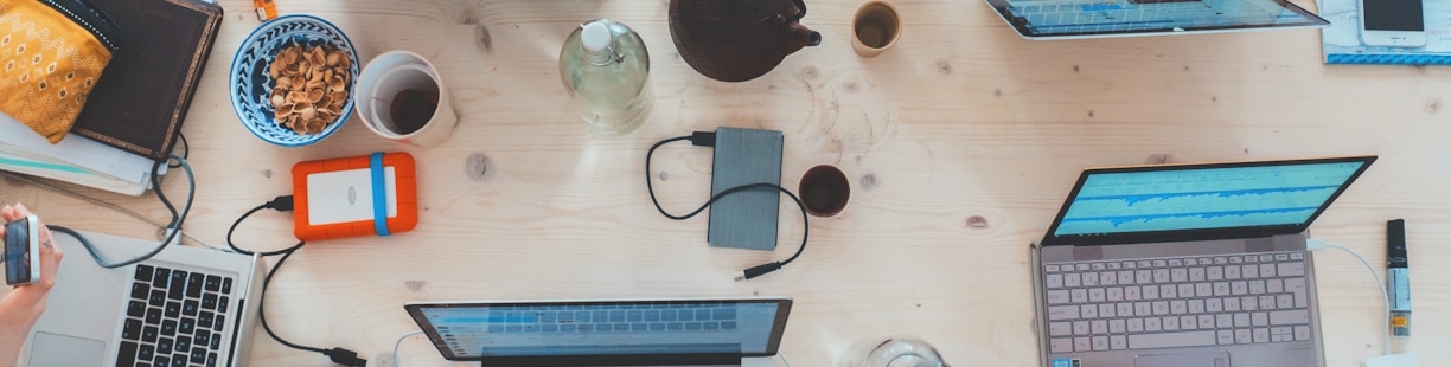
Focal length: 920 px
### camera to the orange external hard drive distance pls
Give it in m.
1.028

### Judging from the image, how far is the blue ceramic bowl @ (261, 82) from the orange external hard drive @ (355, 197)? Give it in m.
0.157

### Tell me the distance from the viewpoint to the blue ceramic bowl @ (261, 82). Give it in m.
1.005

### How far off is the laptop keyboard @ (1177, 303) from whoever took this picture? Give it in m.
1.044

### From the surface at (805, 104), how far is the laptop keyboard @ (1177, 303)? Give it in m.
0.476

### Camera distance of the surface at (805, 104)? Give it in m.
1.069

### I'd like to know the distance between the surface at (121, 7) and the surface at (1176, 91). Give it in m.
1.202

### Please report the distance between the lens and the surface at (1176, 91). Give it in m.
1.090

